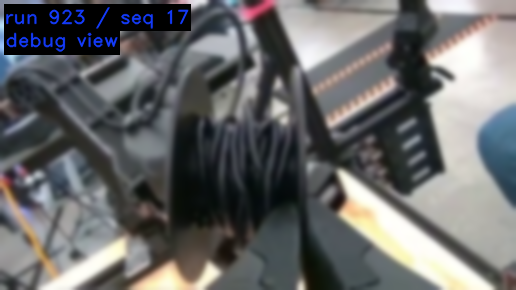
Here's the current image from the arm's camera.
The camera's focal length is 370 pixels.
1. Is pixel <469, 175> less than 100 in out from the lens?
Yes
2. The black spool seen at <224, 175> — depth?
4.7 in
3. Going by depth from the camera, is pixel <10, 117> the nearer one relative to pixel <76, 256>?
Yes
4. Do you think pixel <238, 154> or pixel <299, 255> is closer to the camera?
Pixel <299, 255>
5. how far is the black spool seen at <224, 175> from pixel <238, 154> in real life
0.3 in
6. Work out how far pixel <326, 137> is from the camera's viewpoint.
28.1 in
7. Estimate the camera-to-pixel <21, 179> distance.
39.6 in
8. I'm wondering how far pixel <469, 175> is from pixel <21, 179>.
62.6 in
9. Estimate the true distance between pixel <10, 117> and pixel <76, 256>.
63.9 in
